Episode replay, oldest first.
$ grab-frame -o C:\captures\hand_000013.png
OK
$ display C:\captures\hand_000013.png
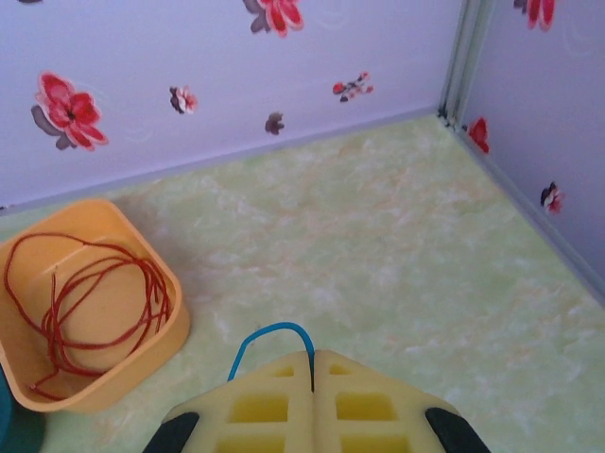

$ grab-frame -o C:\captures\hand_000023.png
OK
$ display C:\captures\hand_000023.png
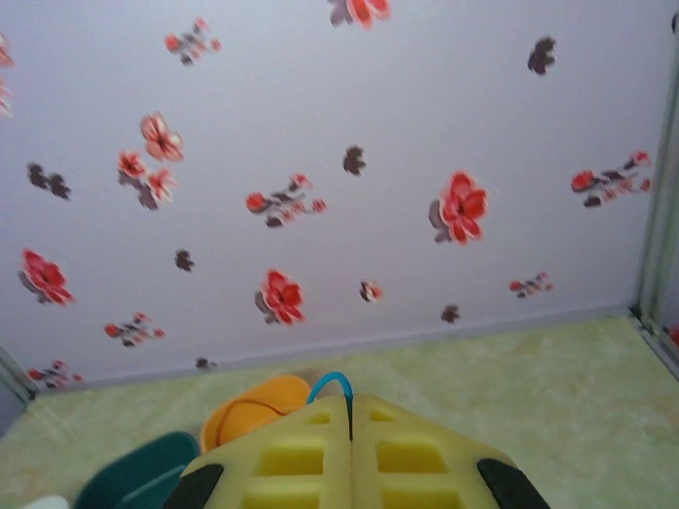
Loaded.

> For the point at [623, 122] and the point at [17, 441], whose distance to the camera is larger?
point at [17, 441]
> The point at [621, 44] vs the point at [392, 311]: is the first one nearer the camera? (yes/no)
yes
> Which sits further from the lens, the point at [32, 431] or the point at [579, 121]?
point at [32, 431]
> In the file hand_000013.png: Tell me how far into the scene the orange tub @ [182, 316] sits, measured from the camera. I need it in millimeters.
369
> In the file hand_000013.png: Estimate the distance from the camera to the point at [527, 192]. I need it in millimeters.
545
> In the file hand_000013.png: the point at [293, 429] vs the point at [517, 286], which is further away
point at [517, 286]
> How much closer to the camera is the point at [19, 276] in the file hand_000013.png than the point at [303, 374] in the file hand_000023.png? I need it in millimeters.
271
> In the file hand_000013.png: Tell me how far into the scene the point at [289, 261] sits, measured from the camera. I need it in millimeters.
456
